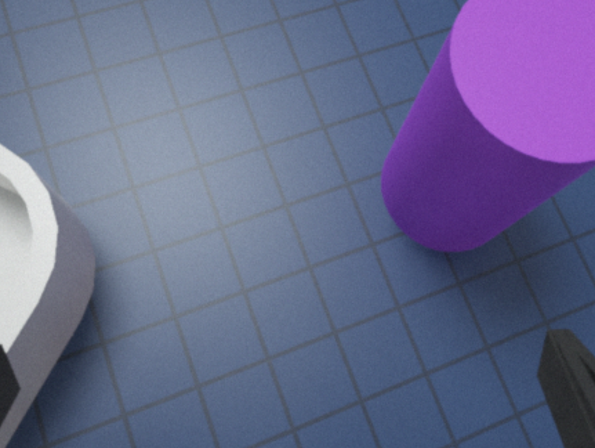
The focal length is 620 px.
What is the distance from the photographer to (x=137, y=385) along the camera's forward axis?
163 mm

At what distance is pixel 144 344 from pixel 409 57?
11.6 centimetres

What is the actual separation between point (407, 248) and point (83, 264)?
0.087m

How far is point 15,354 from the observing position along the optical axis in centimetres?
13.7

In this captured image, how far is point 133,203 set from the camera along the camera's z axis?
0.175m

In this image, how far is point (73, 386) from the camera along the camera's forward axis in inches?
6.37

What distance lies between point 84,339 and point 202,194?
4.9 cm

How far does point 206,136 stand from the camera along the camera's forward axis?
0.182m

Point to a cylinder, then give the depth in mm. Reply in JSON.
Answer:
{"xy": [517, 108], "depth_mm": 109}

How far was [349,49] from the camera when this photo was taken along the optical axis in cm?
19.2

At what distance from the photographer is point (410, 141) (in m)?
0.143

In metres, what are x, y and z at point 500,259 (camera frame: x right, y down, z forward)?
(0.059, 0.010, 0.176)

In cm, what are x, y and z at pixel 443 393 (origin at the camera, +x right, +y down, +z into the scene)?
(4.0, 4.6, 16.6)

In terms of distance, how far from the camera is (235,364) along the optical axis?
16.5 cm
